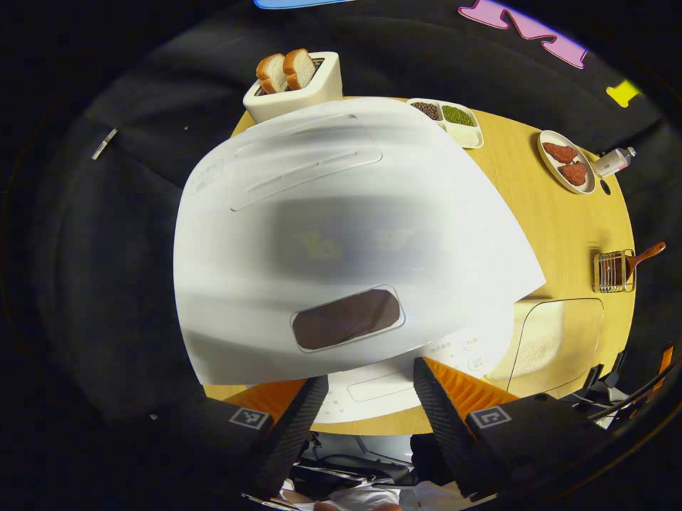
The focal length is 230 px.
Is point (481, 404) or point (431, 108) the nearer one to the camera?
point (481, 404)

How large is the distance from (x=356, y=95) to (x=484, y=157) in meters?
0.341

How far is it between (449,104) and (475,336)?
523 mm

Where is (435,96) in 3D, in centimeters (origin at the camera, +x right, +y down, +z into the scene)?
(21.8, -45.4, 39.1)

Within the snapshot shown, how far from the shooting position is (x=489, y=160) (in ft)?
1.114

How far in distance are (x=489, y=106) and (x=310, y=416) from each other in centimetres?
73.0

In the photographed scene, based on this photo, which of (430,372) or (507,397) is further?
(430,372)

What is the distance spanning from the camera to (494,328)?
0.130 metres

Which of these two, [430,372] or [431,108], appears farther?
[431,108]

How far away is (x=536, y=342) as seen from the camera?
0.246 metres

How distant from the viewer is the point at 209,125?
18.47 inches

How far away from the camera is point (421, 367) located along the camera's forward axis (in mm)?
113

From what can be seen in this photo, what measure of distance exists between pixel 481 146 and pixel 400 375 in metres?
0.474

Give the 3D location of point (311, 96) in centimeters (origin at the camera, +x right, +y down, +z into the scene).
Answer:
(-3.5, -17.7, 17.0)

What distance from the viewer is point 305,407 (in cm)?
8.7

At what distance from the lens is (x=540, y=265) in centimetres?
29.4

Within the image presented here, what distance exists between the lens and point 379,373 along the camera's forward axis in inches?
5.09
